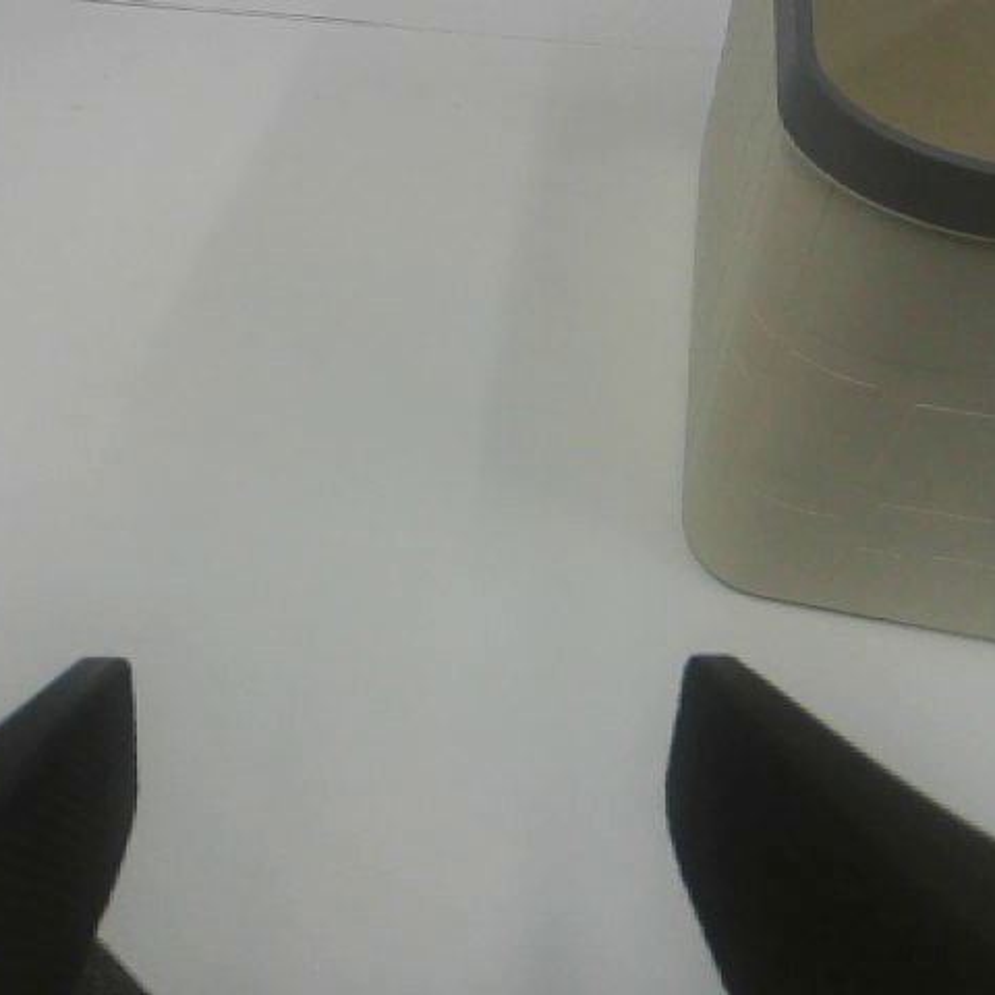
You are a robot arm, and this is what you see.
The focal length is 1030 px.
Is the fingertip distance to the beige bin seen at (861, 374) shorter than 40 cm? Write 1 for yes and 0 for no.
1
